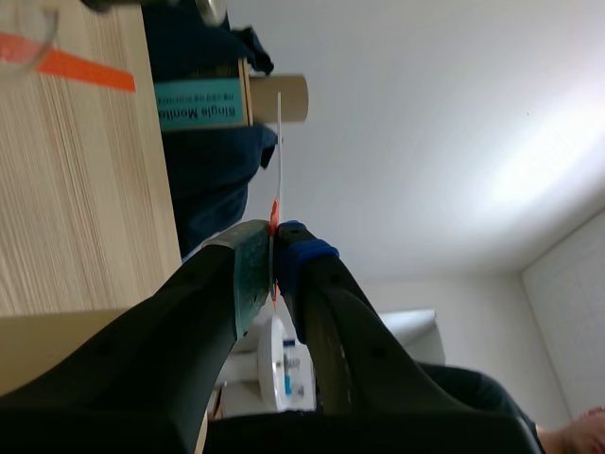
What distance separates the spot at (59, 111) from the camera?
27 centimetres
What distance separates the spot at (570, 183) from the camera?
156 centimetres
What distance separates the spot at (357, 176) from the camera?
149 centimetres
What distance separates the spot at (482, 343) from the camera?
240 centimetres
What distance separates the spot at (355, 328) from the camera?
7 centimetres
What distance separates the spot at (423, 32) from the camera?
95 centimetres
